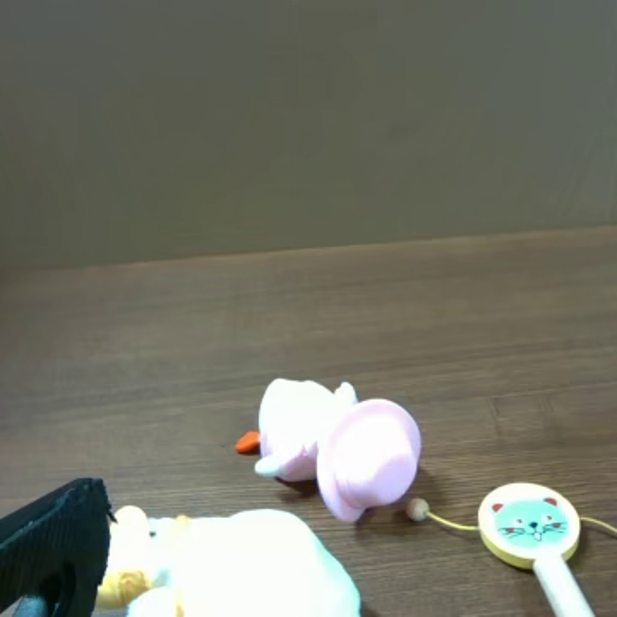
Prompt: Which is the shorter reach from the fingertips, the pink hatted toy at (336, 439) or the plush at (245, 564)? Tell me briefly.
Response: The plush is nearer.

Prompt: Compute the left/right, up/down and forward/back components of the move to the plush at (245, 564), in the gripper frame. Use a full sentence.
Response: It's 5.0 cm to the left, 10.7 cm down and 7.5 cm forward in the gripper's frame.

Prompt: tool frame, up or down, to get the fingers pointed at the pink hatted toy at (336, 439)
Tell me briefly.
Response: It's down in the gripper's frame.

